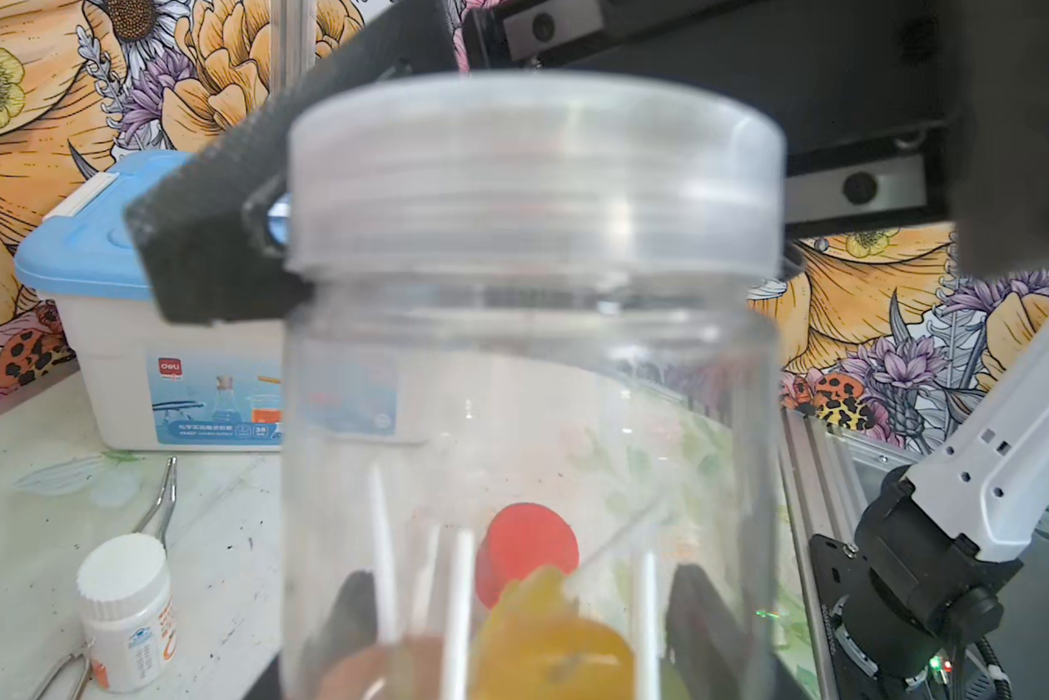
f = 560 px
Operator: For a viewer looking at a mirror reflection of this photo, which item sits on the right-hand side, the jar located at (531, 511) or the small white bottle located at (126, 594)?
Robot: the small white bottle
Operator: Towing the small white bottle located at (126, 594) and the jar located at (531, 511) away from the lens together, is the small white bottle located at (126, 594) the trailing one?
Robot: no
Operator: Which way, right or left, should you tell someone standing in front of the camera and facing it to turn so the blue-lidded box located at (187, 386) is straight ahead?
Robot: right
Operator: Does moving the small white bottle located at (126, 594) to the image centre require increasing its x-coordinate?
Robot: yes
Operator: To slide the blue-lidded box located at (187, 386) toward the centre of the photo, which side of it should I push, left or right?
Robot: left
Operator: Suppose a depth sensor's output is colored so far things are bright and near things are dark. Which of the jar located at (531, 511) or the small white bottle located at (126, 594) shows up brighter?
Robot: the small white bottle
